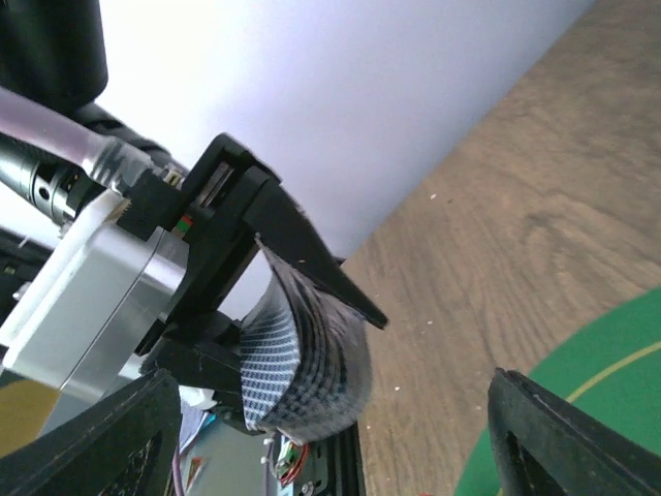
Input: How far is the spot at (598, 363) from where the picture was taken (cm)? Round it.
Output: around 28 cm
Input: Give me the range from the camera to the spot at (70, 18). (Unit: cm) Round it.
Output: around 13 cm
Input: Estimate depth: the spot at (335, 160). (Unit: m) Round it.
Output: around 0.65 m
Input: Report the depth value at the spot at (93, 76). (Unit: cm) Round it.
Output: around 16 cm
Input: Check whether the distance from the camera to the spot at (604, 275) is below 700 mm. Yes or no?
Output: yes
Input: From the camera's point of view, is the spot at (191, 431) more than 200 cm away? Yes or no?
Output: no
